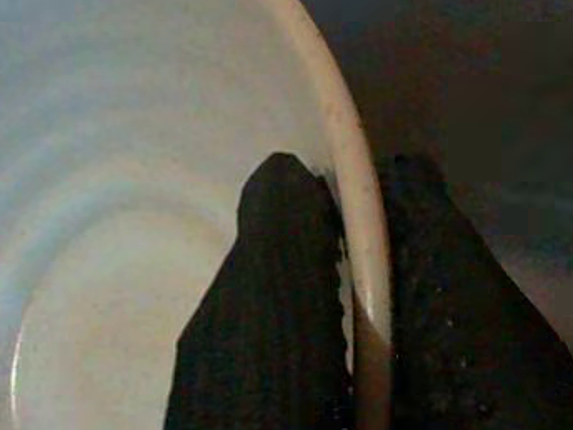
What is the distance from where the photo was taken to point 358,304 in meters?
0.070

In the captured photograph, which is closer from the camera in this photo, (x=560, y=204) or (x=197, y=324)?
(x=197, y=324)

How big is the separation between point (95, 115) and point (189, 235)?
36 mm

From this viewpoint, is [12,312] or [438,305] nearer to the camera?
[438,305]

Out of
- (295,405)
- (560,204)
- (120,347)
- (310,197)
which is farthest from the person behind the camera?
(560,204)

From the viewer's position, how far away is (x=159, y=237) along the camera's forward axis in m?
0.137

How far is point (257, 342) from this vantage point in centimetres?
6.4

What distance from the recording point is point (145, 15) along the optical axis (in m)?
0.124

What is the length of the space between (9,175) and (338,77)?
10.2cm

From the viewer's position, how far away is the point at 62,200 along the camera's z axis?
15.2 cm

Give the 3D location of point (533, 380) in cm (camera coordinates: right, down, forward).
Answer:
(2.2, 1.5, 6.1)

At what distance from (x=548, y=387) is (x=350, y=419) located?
0.72 inches

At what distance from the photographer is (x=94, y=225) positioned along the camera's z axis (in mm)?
148

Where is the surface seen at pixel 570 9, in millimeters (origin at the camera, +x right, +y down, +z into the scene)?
(119, -86, 270)

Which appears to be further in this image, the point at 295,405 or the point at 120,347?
the point at 120,347

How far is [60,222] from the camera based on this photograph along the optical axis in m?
0.152

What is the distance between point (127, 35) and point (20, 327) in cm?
7.1

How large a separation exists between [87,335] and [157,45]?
0.201 feet

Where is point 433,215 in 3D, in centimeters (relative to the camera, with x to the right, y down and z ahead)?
(1.7, 0.0, 7.5)

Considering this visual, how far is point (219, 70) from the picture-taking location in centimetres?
11.8

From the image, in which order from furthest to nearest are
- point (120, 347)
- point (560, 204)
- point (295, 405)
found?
point (560, 204) > point (120, 347) > point (295, 405)

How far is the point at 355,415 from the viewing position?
0.220ft
